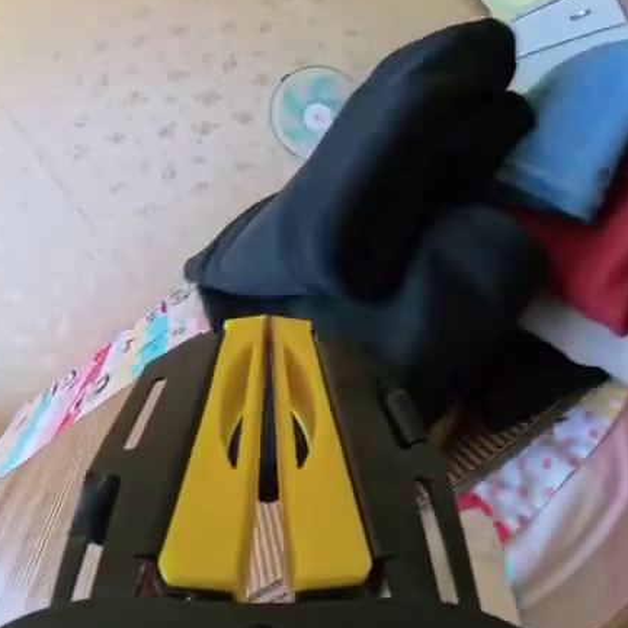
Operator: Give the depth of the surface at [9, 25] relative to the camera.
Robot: 1315 mm
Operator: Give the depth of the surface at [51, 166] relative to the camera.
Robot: 1568 mm
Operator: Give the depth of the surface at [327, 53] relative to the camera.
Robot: 1753 mm
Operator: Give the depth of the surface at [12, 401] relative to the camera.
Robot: 1769 mm
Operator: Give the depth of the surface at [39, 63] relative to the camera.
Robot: 1420 mm
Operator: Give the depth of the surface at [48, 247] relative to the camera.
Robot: 1655 mm
